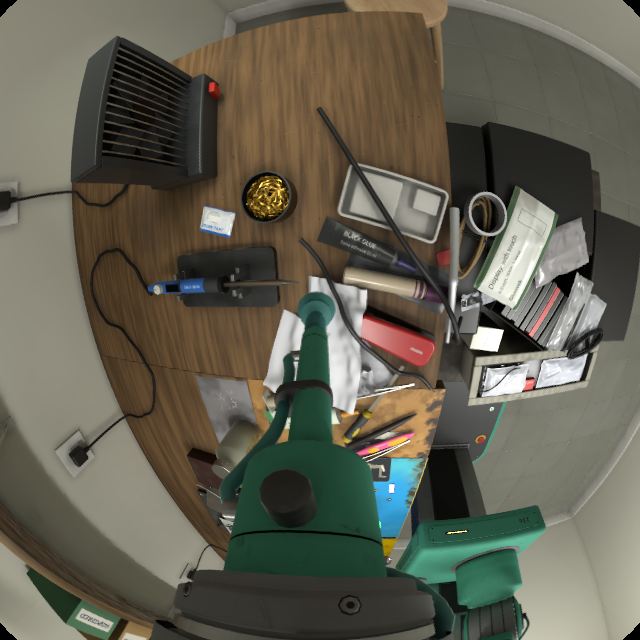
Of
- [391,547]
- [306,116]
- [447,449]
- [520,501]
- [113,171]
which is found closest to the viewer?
[113,171]

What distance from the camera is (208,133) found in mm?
251

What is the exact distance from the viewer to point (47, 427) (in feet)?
0.99

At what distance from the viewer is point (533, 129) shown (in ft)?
2.17

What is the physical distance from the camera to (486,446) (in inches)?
36.04

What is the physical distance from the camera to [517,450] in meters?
1.19

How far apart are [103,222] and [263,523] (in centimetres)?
53.6

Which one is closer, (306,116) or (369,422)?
(306,116)

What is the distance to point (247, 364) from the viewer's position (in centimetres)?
37.8

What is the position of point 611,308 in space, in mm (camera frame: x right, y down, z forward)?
(639, -25, 327)

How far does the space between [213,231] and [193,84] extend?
0.687ft

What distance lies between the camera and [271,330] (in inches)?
13.83

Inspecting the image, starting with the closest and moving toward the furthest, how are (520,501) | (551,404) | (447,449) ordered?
(447,449), (551,404), (520,501)

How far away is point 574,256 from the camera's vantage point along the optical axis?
12.45 inches

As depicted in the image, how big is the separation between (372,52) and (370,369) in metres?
0.42

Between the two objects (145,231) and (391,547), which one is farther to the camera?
(391,547)

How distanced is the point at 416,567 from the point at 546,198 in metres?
0.78

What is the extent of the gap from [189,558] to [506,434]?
5.522 feet

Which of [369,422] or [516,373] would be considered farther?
[516,373]

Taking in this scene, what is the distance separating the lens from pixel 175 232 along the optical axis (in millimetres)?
330

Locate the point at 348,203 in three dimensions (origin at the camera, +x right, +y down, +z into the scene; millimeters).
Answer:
(32, -131, 278)

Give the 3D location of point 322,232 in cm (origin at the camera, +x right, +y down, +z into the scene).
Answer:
(0.3, -10.0, 29.2)

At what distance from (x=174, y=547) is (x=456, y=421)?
1.17m
